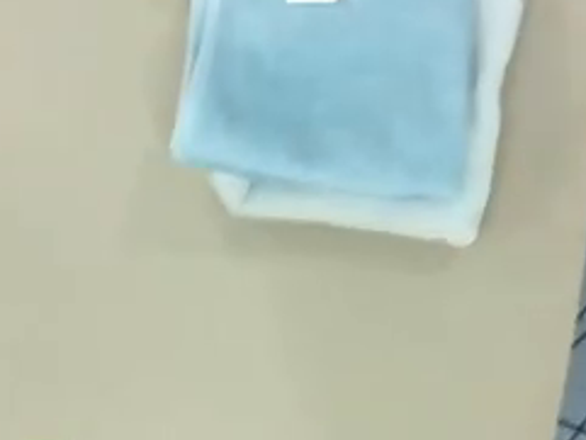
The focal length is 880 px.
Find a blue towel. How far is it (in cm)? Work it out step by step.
Position in the image: (344, 98)
Edges: (191, 33), (472, 55)
Size in the image = sqrt((472 - 191)^2 + (55 - 33)^2) = 282 px
Real size ≈ 17.4 cm
Depth = focal length * real size / size in the image = 880 * 17.4 / 282 = 54.3 cm
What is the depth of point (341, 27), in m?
0.51
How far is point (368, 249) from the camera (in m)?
0.55
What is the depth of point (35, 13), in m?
0.58
